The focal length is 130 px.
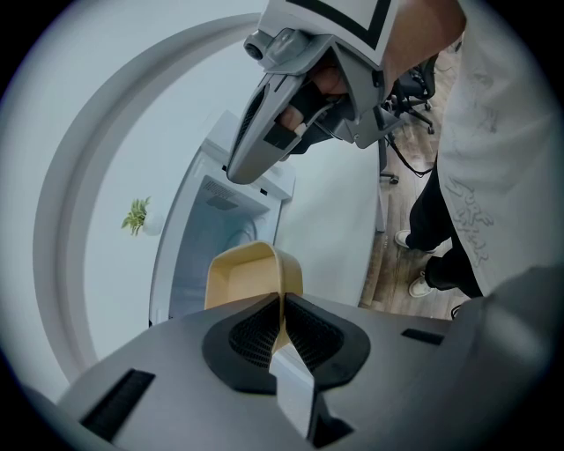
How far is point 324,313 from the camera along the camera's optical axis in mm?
72

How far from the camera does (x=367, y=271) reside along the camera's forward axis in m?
0.20

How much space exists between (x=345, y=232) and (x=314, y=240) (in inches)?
2.71

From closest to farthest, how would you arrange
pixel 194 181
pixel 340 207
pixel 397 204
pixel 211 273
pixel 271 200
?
pixel 211 273 → pixel 194 181 → pixel 340 207 → pixel 271 200 → pixel 397 204

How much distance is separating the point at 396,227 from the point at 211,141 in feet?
3.16

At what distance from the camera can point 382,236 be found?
702mm

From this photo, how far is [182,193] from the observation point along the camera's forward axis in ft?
0.62

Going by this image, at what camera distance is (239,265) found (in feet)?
0.58

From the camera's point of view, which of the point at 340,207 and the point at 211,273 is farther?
the point at 340,207

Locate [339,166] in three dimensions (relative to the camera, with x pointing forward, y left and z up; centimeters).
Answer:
(29.2, -14.2, 14.6)

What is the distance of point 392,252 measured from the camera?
2.104 feet

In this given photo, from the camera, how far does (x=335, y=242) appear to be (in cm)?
25.1

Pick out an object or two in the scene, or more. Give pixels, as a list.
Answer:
- container [248,271]

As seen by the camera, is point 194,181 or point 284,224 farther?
point 284,224

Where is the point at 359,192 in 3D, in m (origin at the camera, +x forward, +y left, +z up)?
(0.243, -0.160, 0.070)

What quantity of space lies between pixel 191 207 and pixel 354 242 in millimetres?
297

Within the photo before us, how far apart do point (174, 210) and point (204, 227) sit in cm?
29.0

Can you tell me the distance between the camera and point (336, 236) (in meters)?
0.25
